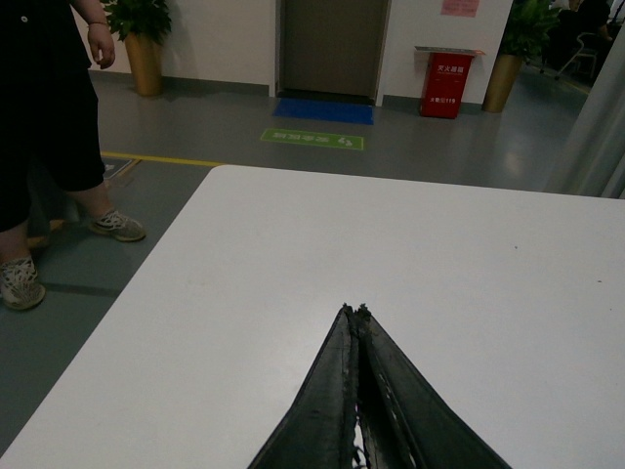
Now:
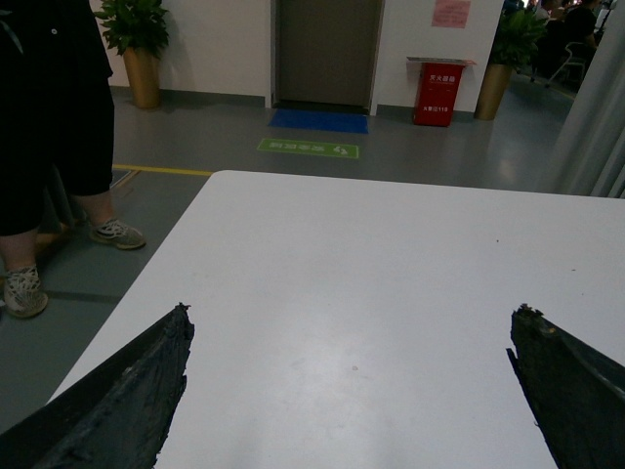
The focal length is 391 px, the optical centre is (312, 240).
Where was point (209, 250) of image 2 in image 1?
[207, 253]
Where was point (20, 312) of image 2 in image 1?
[16, 304]
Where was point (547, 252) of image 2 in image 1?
[568, 260]
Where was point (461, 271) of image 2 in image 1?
[477, 280]
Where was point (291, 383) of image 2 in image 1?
hidden
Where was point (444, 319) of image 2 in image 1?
[461, 335]
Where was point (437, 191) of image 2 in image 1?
[450, 191]
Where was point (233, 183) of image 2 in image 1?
[234, 178]
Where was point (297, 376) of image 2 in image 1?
hidden
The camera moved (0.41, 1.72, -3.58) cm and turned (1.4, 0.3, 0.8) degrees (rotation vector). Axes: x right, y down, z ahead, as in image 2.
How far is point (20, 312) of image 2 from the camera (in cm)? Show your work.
In image 1: (16, 304)
Lens distortion: small
Corrected for the turn = (16, 304) rotated by (-1.4, -0.3, -0.8) degrees = (12, 318)
Parallax in x = 12 - 20 = -8 px, too small to triangulate
Depth by eye ≈ 125.0 cm
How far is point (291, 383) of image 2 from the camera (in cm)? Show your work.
In image 1: hidden, so can't triangulate
Depth by eye ≈ 33.7 cm
